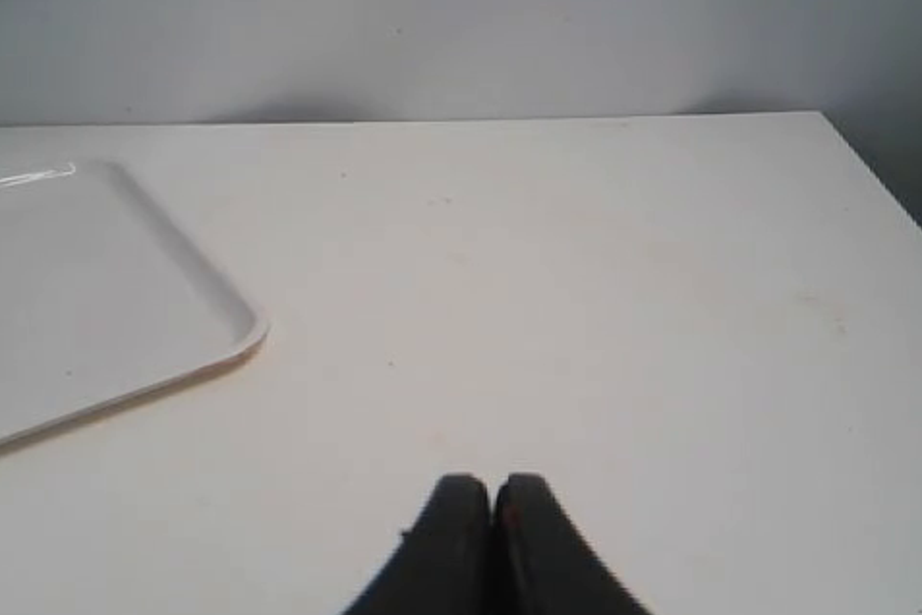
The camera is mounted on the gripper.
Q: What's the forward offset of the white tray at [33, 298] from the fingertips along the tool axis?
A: roughly 36.6 cm
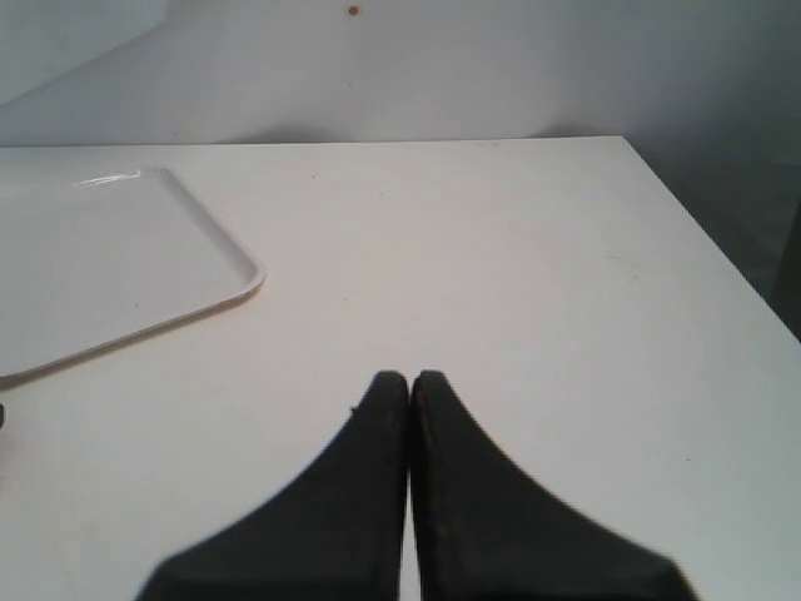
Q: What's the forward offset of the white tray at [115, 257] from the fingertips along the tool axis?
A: roughly 36.6 cm
